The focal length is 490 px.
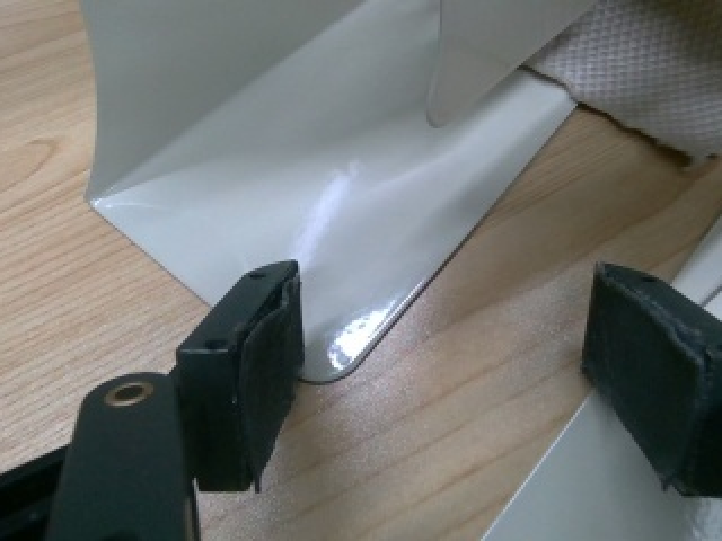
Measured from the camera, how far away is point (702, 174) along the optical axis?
0.124m

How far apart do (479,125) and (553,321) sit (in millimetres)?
63

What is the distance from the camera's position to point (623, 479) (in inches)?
3.52

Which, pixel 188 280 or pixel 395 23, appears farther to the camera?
pixel 395 23

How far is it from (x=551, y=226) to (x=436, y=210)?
2.9 cm

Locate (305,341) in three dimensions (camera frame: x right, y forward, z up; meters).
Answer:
(-0.012, 0.109, -0.016)

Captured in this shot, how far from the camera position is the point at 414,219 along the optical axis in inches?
4.87

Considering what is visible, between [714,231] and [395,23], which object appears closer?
[714,231]

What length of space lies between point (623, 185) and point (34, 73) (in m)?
0.185

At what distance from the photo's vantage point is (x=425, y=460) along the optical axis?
94mm

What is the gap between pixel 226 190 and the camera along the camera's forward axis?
0.133m

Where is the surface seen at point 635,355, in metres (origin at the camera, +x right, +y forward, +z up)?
(0.044, 0.075, -0.014)

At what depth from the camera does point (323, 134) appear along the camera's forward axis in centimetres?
14.1

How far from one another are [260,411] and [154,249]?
0.230 ft

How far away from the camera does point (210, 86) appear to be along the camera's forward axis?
0.142 m

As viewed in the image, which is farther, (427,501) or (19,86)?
(19,86)

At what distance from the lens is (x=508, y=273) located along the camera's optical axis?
114 mm

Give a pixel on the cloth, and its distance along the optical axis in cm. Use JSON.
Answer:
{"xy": [675, 68], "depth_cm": 12.5}
